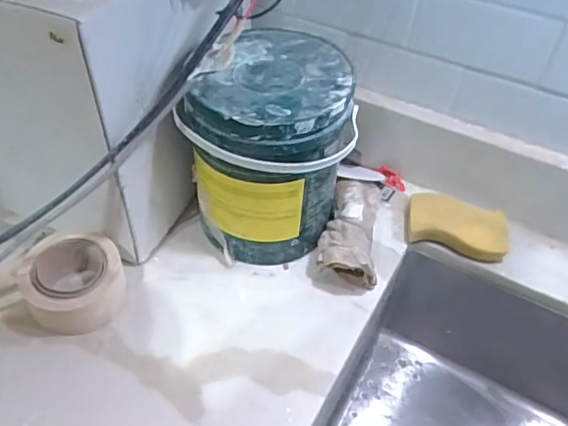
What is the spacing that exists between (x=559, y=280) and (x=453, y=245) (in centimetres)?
12.9

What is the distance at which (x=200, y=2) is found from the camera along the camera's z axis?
20.52 inches

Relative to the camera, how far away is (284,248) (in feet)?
1.985

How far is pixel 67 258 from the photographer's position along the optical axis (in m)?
0.597

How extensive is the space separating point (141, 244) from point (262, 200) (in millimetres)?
163

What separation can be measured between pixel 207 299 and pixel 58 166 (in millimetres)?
226

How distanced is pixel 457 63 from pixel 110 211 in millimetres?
432

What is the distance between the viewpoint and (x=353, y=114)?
53.2 centimetres

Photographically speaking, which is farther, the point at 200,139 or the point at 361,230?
the point at 361,230

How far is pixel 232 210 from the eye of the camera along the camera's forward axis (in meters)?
0.555

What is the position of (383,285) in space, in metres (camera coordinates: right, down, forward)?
(0.116, 0.085, 0.620)

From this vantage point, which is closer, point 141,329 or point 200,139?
point 200,139

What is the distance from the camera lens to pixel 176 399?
50.1cm

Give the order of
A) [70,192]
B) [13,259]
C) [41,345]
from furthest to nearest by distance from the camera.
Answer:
[13,259], [41,345], [70,192]

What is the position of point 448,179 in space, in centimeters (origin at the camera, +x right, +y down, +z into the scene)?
(21.6, -4.5, 70.6)

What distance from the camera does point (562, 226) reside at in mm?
671

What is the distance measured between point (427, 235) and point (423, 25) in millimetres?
247

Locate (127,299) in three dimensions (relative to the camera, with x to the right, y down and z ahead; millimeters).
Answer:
(-174, 96, 568)

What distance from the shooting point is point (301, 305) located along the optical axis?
1.931ft

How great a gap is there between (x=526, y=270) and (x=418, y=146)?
19.9cm

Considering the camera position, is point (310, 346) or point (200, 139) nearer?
point (200, 139)

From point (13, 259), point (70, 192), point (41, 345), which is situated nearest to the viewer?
point (70, 192)

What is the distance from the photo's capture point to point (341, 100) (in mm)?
498
